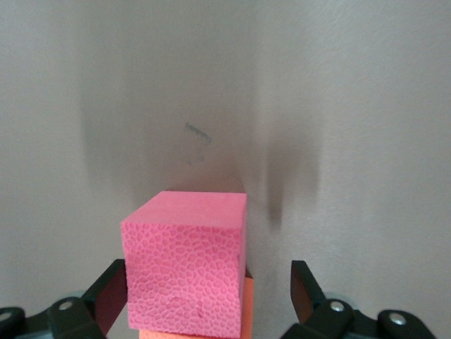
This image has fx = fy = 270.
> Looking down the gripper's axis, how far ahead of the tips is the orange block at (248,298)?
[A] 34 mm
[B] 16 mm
B
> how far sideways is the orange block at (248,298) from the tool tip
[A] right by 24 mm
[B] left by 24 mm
A
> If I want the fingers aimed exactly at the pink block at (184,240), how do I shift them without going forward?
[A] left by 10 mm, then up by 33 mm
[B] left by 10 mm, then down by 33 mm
A
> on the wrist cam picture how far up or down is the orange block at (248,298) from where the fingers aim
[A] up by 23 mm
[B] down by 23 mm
B
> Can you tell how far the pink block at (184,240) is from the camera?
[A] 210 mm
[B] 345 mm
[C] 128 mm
C
